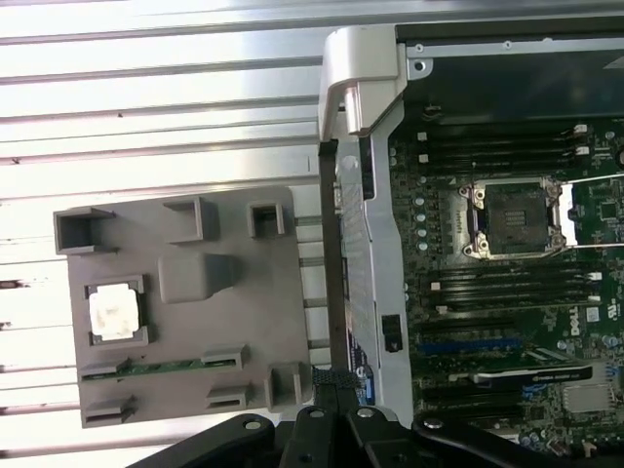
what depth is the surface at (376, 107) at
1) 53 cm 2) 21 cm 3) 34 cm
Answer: 2
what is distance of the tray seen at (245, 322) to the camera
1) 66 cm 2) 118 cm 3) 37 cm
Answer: 3
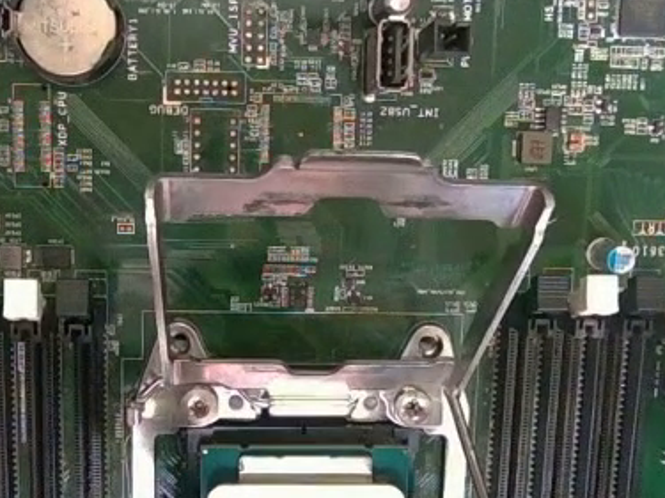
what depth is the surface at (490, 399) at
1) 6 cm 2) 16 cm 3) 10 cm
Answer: 2
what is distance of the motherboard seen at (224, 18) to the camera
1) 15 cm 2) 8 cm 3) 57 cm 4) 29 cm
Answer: 1
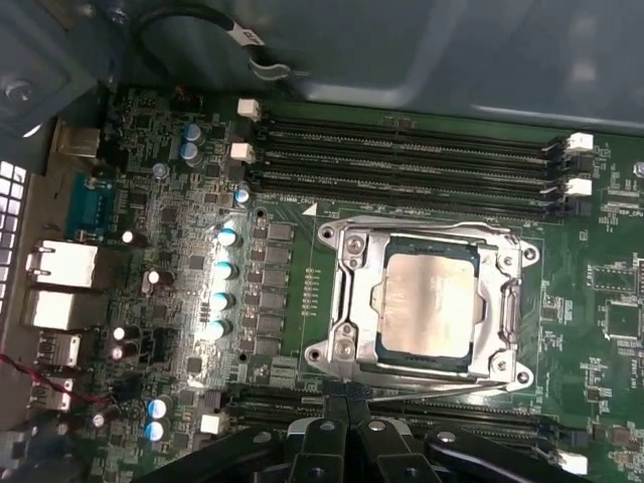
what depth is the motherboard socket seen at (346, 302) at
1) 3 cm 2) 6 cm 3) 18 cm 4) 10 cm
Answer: 3
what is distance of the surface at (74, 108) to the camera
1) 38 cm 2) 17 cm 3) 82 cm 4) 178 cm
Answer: 2
